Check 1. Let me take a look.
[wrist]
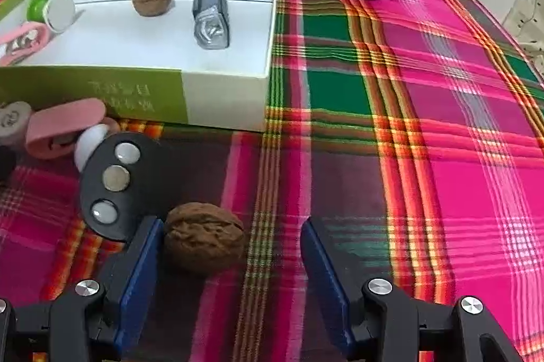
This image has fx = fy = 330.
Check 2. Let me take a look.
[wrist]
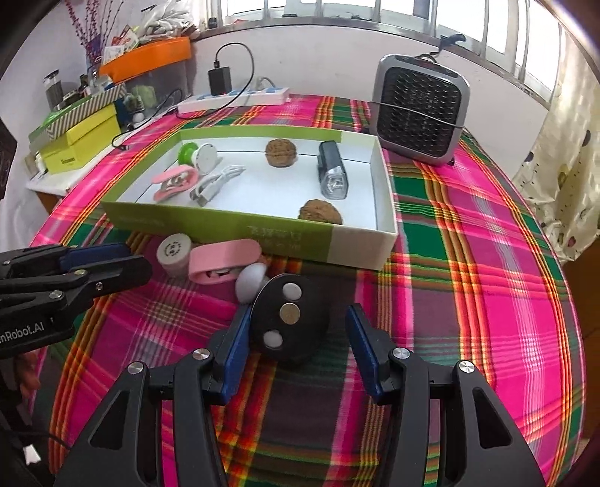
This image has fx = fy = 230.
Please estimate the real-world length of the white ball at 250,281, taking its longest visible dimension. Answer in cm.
around 2.3cm

